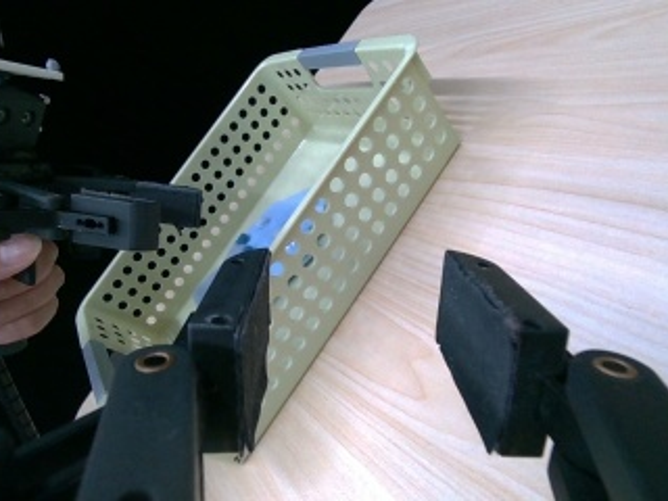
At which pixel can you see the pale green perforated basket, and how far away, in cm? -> (x=360, y=178), 27.7 cm
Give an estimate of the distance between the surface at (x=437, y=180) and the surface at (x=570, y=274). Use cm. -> 11.9 cm
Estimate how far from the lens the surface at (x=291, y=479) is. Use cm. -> 26.4 cm
